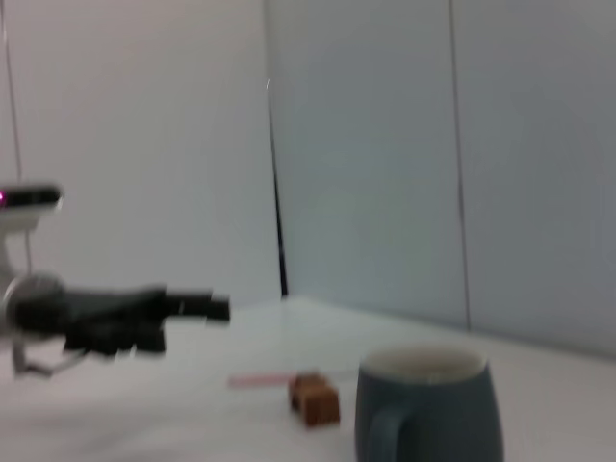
Report the depth value at the point at (370, 413).
A: 352 mm
B: 597 mm
A

Is the point at (2, 393) less than 300 mm out from the lens?
A: No
B: Yes
A

Camera-wise, the point at (178, 414) or the point at (427, 198), which is closer?
A: the point at (178, 414)
B: the point at (427, 198)
A

Tell me the distance between the camera and the point at (361, 151).
A: 290 mm
B: 166 mm
C: 505 mm
D: 879 mm
D

How far away does the point at (397, 95) sit from the point where this was shot?
A: 1209 mm
B: 812 mm
B

How far off is the point at (296, 132) from whoever took this picture?
A: 4286 mm
B: 2631 mm
C: 1615 mm
D: 992 mm
D

